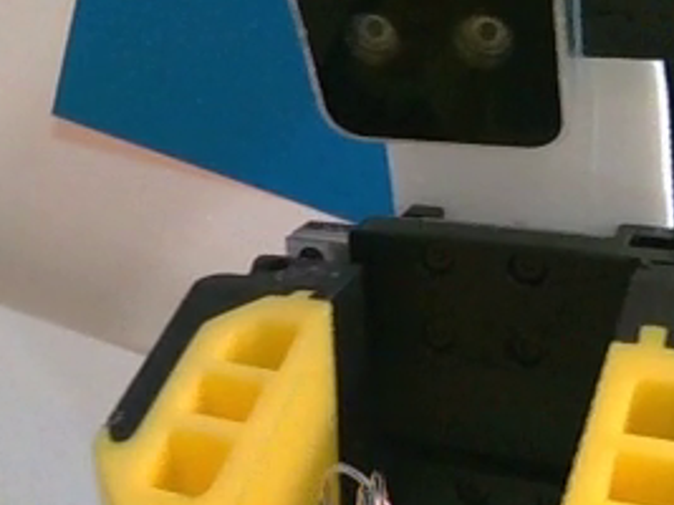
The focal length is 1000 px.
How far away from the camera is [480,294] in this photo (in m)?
0.171

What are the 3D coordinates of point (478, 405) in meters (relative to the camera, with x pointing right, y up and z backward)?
(0.025, -0.027, -0.179)

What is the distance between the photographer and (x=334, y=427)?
162 millimetres

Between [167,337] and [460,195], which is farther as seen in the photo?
[460,195]

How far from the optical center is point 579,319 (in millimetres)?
165

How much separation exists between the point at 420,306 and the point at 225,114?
1.815 feet

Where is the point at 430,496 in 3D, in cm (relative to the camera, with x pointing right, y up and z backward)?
(1.7, -4.5, -18.7)

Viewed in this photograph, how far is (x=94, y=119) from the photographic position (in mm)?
726

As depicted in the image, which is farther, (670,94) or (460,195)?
(670,94)

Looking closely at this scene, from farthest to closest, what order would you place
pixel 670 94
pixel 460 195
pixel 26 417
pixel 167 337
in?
pixel 26 417 > pixel 670 94 > pixel 460 195 > pixel 167 337

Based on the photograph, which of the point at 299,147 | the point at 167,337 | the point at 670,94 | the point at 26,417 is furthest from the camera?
the point at 299,147

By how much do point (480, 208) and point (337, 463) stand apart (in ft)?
0.178

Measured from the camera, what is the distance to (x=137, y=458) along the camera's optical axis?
0.139 m

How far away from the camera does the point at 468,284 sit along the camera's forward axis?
0.171 m

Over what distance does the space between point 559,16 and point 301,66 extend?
0.557 metres

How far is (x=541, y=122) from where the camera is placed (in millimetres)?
157

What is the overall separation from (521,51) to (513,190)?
3.7cm

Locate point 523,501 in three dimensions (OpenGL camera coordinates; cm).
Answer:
(3.4, -4.5, -18.0)

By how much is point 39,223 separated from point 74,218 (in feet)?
0.098

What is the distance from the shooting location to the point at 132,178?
740 mm

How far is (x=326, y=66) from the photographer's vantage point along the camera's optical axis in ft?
0.533

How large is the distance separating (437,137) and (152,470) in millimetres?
71
